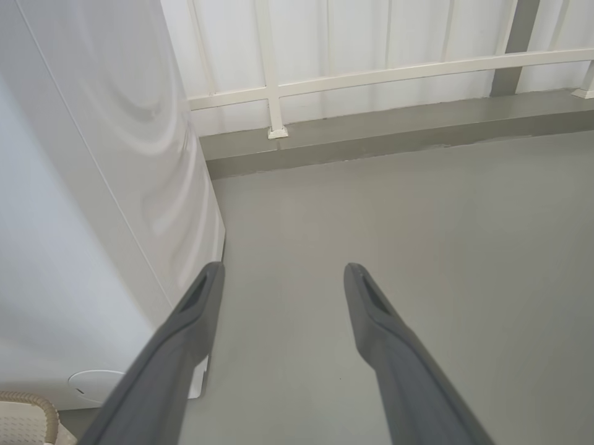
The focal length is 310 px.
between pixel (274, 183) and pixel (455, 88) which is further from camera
pixel (455, 88)
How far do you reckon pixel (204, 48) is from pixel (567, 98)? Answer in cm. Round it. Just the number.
128
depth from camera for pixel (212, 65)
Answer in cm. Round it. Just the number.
102
